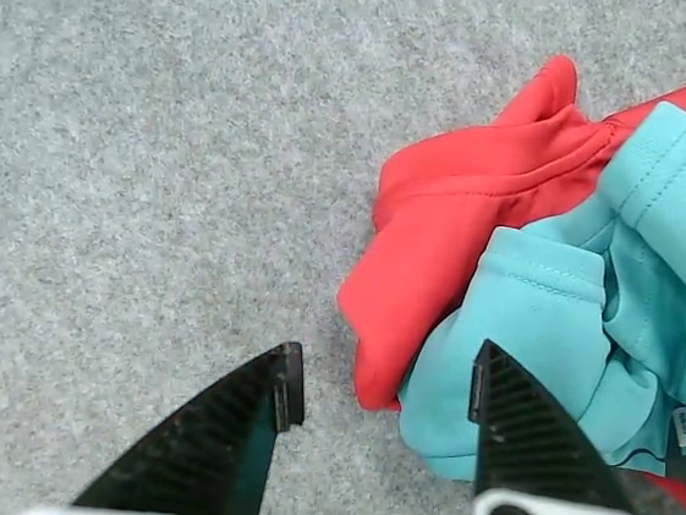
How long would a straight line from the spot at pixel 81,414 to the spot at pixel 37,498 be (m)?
0.042 metres

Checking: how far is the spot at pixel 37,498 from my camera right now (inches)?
9.9 inches

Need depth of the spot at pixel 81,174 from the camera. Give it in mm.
247 millimetres

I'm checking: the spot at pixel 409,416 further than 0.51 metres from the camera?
No

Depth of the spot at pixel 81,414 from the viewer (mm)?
251 millimetres

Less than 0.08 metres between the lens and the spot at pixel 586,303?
No

